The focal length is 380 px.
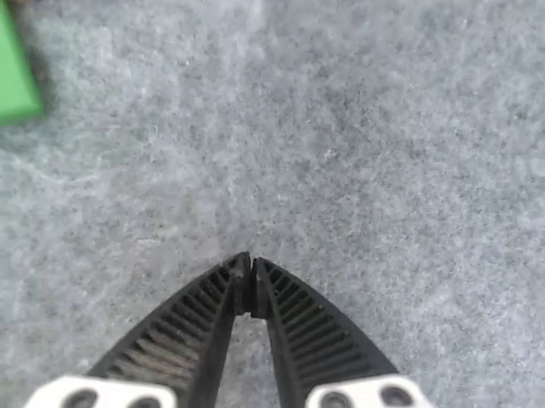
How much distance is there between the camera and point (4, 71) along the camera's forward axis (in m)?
0.108

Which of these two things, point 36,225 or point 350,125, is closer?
point 36,225

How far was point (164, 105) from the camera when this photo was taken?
0.417 ft

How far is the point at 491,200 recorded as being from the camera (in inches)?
6.27

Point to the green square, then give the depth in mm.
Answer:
(15, 76), 109 mm

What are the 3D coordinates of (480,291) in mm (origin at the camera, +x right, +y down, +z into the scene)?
(81, 35, 157)

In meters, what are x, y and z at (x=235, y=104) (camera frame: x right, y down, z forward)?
(-0.016, -0.035, 0.133)

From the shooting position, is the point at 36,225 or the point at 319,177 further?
the point at 319,177

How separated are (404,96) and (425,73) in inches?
0.53

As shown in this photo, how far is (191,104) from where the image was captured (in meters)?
0.129

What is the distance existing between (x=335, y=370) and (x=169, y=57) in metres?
0.108

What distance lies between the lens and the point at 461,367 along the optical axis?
15.5 centimetres

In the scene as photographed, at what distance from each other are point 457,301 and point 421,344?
2.3cm

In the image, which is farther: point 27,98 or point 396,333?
point 396,333

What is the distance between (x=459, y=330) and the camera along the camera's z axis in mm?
155

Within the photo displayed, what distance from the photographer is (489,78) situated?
0.523ft

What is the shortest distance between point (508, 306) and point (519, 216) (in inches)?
1.50

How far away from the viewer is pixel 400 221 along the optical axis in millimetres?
149
